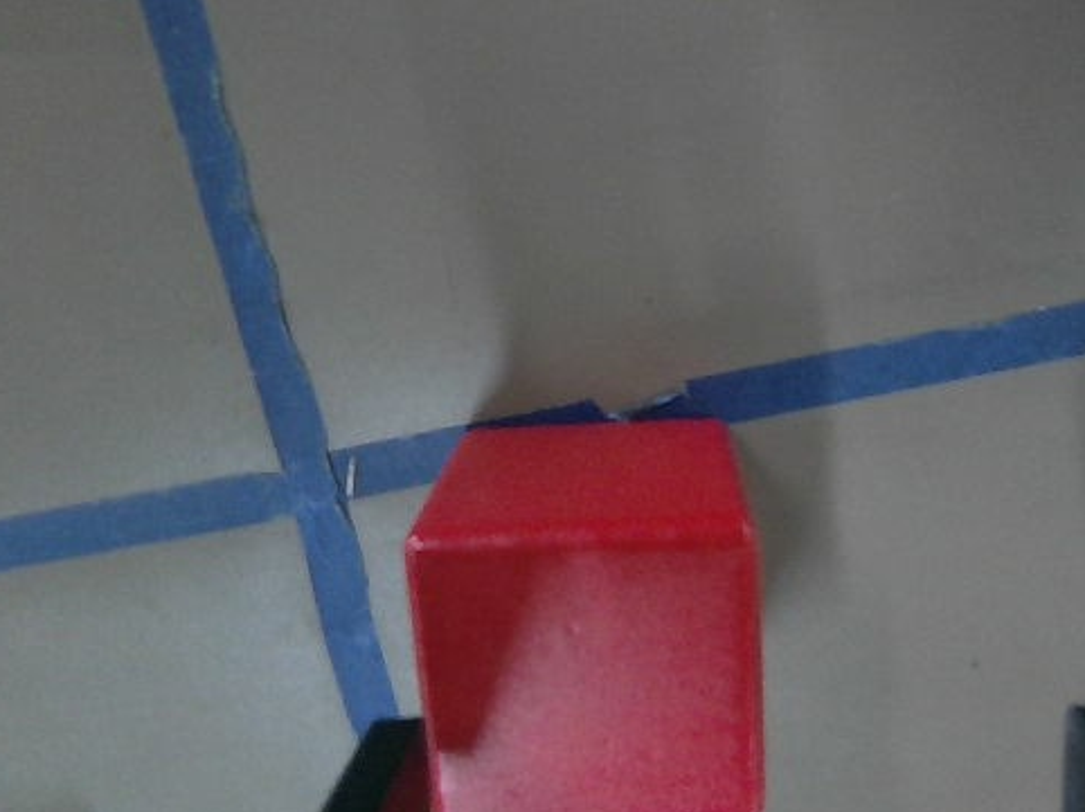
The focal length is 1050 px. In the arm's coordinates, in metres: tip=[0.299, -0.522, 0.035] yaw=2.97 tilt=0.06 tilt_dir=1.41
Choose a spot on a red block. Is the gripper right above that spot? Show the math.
Red block: pixel (593, 639)
Spot straight below the gripper: (738, 734)
Gap right in the picture ≈ -0.021 m
Gap up in the picture ≈ 0.021 m
Picture right, in the arm's axes = (cos(yaw), sin(yaw)) = (cos(2.97), sin(2.97)) = (-0.985, 0.171)
Picture up, in the arm's axes = (-sin(yaw), cos(yaw)) = (-0.171, -0.985)
Move = gap right × picture right + gap up × picture up = -0.021 × (-0.985, 0.171) + 0.021 × (-0.171, -0.985) = (0.017, -0.024) m
Goal = tip + move = (0.299, -0.522) + (0.017, -0.024) = (0.316, -0.546) m
Length of the move = √(0.017² + (-0.024)²) = 0.029 m
Lined up (within 0.02 m)? 0.029 ≥ 0.02, so no
